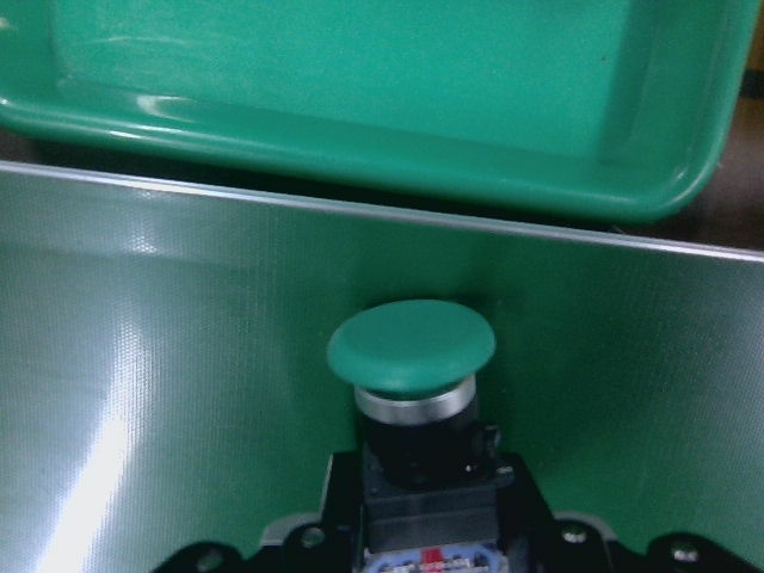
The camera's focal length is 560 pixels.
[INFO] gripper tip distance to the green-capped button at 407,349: 2.2 inches
